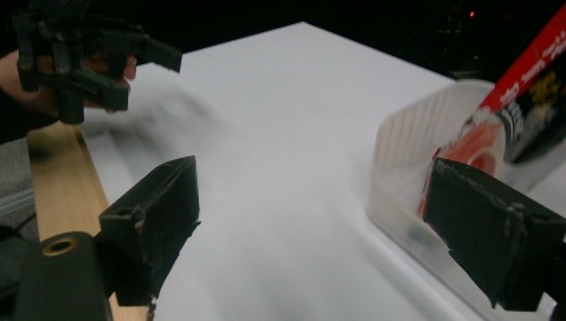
> depth from camera for the spot at (386, 34)
Options: 1574 mm | 3063 mm
1574 mm
> Need the farther of the spot at (116, 233) and the spot at (455, 96) from the camera.
Options: the spot at (116, 233) | the spot at (455, 96)
the spot at (455, 96)
> How far away from the viewer does the spot at (191, 38) sit?
Options: 2536 mm | 1166 mm | 1720 mm
1166 mm
> What is the depth value of the spot at (317, 26)?
Options: 407 mm | 806 mm | 1593 mm
1593 mm
> From where this photo was taken, how far away is the spot at (139, 46)?
Options: 299 mm | 168 mm | 532 mm | 95 mm
299 mm
> How much distance lies between the spot at (191, 38) and the spot at (116, 233), point to point?
Options: 1261 mm | 684 mm
1261 mm
